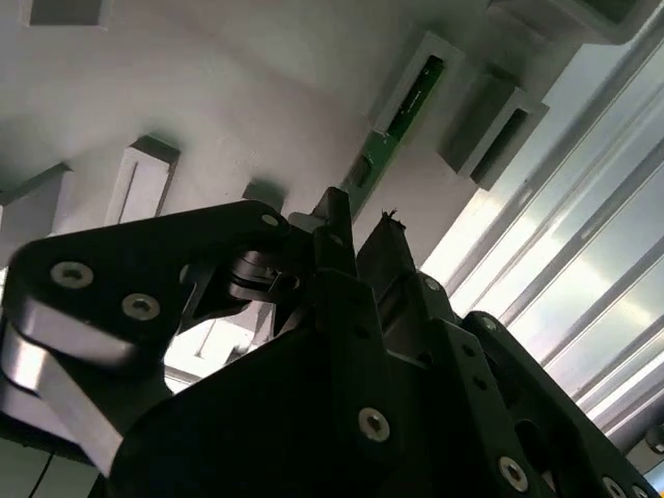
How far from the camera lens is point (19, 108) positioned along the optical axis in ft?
0.521

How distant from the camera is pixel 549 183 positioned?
186 mm

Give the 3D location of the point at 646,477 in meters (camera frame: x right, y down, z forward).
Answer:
(0.186, 0.136, 0.240)

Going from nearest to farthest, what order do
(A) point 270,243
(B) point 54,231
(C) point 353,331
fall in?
(C) point 353,331 < (A) point 270,243 < (B) point 54,231

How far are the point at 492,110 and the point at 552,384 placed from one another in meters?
0.094

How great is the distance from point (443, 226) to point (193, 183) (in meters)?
0.112

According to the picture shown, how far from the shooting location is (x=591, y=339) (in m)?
0.233

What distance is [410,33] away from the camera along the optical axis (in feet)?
0.486

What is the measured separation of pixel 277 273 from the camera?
10.8 cm

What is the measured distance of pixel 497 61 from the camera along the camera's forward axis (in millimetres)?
153

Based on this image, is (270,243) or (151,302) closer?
(151,302)

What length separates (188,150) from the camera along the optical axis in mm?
168

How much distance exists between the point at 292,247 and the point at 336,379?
5.4 cm

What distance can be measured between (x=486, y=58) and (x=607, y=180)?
0.086m

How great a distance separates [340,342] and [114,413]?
0.125 feet

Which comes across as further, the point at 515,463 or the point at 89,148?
the point at 89,148

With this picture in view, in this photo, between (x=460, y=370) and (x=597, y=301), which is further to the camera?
(x=597, y=301)

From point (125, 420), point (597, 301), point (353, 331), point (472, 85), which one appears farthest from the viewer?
point (597, 301)

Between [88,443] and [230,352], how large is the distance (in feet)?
0.577

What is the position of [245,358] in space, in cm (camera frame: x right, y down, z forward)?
(-1.5, 2.0, 7.4)

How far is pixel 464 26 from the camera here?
147mm

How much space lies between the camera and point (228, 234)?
96 millimetres

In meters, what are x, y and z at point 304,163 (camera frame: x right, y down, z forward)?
(-0.011, -0.035, 0.171)
